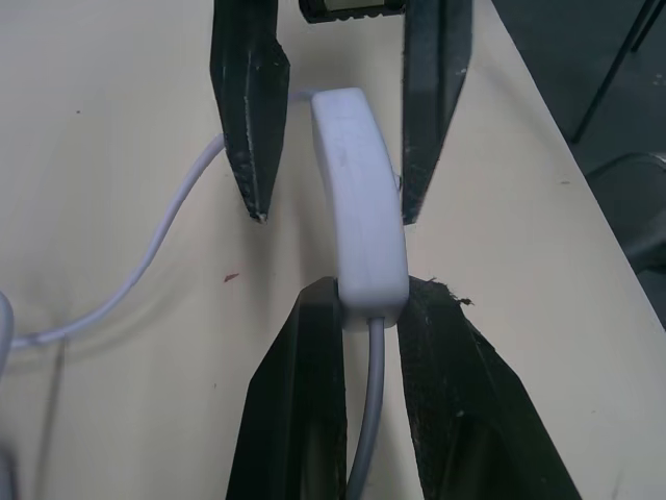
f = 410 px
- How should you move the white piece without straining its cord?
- I should grip its rigid body gently and move slowly, leaving slack in the cord.
- At what distance from the camera does pixel 498,35 appear? (in millimetres) No need to be exact.
- 259 mm.
- Which is the closer of the two, pixel 372,430 or pixel 59,244?
- Pixel 372,430.
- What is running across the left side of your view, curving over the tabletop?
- It's a thin, pale cord.
- distance pixel 170,300 and the switch at pixel 358,198
(in millimetres) No need to be exact.
- 123 mm.
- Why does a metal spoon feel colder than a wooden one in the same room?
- Metal conducts heat away from your hand faster than wood does.
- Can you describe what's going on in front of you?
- I'm looking down at a pale tabletop, where a white oblong piece with a cord at each end sits between dark jaws. Two black jaws come up from the bottom of the view and another dark pair reaches down from the top. Beyond the table's right edge there is a dark floor.
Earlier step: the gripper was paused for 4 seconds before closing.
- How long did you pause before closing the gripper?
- 4 seconds
- how far away is the switch at pixel 358,198 from the camera in this shot
(in millimetres) No need to be exact.
- 84 mm.
